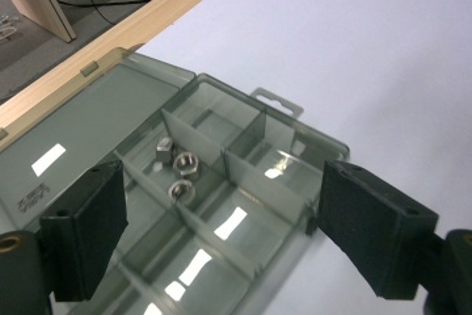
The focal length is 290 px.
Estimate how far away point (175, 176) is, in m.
0.232
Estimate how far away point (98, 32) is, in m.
1.571
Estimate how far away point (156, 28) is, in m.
0.388
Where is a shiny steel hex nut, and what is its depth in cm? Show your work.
Location: (185, 163)
Endpoints: (173, 166), (199, 166)
Size in pixels = 199 - 173 = 26 px
True size ≈ 2.1 cm
Depth = focal length * true size / size in pixels = 290 * 2.1 / 26 = 23.4 cm
